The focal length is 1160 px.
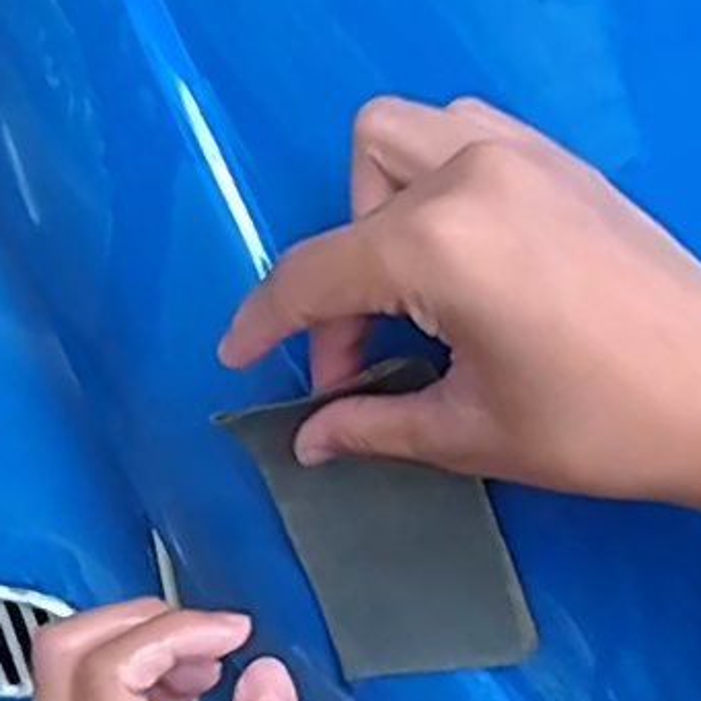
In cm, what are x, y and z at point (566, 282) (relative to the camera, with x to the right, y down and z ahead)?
(4.9, -1.4, 26.8)

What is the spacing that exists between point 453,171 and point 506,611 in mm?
151

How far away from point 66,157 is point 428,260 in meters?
0.177

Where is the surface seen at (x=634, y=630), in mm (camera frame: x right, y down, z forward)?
(92, 90, 363)

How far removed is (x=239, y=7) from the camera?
0.372 m

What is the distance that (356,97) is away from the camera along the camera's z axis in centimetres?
35.8

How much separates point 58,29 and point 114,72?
0.026 metres

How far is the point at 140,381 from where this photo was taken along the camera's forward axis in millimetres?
409

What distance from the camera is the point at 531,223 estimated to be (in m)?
0.272

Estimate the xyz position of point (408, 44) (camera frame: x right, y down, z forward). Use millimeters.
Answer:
(17, -86, 354)

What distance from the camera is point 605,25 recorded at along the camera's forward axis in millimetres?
344

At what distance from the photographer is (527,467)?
0.292m

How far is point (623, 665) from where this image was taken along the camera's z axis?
0.366m

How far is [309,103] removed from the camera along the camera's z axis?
1.195 feet

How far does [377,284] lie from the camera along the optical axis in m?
0.276

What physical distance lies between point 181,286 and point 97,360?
0.059m
